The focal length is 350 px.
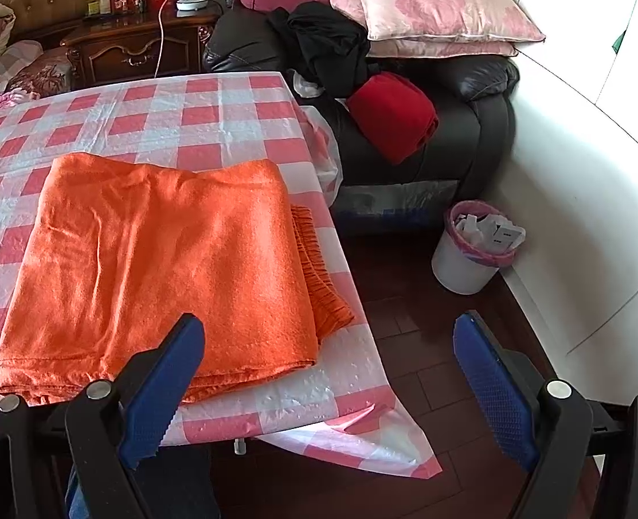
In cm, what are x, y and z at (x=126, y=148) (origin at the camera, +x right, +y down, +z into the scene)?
(-25.6, -14.0, 40.2)

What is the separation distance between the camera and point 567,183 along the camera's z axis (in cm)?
76.4

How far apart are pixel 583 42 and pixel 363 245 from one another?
91.4 cm

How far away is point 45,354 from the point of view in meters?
0.203

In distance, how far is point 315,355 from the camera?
0.762ft

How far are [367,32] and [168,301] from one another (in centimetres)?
78.7

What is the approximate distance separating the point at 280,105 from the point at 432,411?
79.3 centimetres

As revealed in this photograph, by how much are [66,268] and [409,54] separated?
910 mm

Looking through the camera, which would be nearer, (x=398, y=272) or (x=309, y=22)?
(x=309, y=22)

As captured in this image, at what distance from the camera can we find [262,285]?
25.9 cm

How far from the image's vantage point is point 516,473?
2.357 feet

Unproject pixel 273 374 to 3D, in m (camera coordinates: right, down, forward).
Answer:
(-0.031, 0.079, 0.231)

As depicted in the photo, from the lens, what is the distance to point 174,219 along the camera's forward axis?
295 mm

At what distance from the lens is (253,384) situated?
0.784 ft

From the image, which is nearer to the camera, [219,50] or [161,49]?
[219,50]

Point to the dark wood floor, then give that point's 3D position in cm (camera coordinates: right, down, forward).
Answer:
(386, 504), at (15.0, 57.9, 67.8)

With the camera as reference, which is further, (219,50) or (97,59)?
(97,59)

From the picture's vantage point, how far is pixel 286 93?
0.541m
